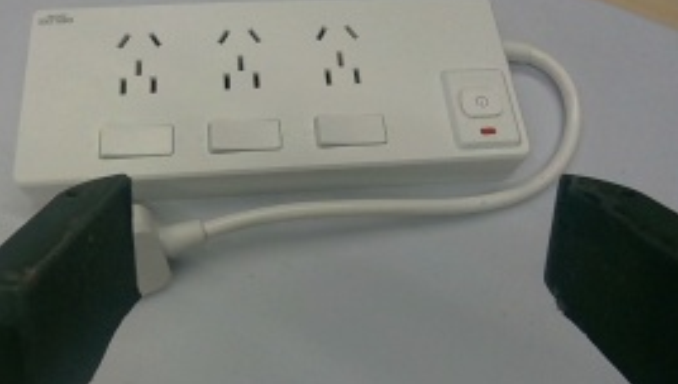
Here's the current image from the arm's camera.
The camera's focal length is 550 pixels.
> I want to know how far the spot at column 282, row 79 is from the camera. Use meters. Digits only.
0.235
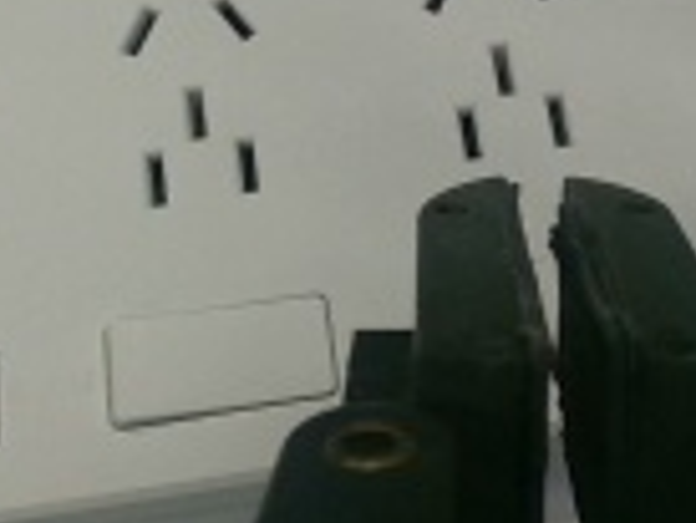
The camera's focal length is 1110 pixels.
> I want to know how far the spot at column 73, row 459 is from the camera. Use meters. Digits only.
0.145
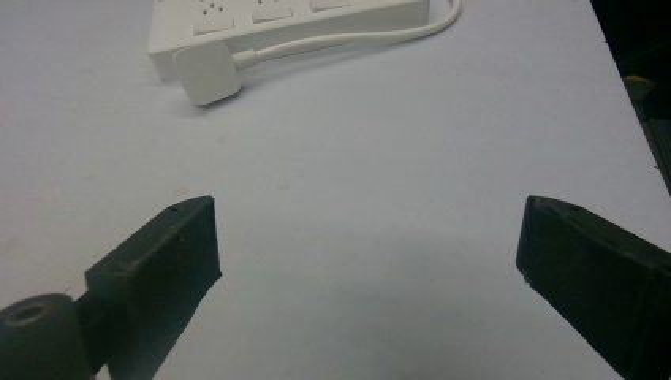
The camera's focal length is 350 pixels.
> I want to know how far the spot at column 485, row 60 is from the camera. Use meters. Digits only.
0.248
